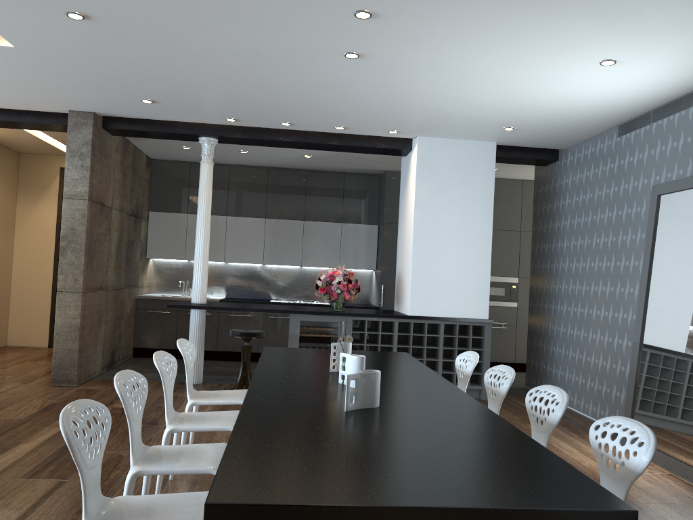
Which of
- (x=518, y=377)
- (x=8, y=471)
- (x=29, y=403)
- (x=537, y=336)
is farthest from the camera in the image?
(x=518, y=377)

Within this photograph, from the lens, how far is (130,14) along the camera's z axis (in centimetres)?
396

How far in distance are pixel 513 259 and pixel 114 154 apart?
5.91 metres

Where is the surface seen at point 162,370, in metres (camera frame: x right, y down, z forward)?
(-1.05, 0.63, 3.41)

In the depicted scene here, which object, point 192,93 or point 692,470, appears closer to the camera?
point 692,470

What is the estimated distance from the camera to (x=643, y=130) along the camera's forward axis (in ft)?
18.3

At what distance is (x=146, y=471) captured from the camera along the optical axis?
8.80 feet

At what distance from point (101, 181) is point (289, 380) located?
4575 millimetres

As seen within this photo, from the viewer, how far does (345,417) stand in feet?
8.57

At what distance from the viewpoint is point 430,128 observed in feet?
21.4

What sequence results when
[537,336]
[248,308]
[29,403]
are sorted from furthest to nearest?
1. [537,336]
2. [248,308]
3. [29,403]

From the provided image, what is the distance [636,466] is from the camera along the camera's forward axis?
2.20 meters

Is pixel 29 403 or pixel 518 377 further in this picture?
pixel 518 377

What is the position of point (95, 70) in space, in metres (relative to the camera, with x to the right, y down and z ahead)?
(-2.15, -1.63, 5.14)

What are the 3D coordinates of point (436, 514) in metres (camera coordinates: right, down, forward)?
(0.25, 0.69, 1.63)

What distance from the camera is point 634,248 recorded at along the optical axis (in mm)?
5610

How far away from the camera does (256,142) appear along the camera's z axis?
23.7 ft

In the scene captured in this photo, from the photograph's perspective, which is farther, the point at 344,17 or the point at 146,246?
the point at 146,246

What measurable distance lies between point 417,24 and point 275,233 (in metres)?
5.83

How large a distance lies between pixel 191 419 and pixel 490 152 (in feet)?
15.7

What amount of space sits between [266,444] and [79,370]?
16.9 ft

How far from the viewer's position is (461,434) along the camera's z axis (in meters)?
2.43

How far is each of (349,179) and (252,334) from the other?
3.84 meters
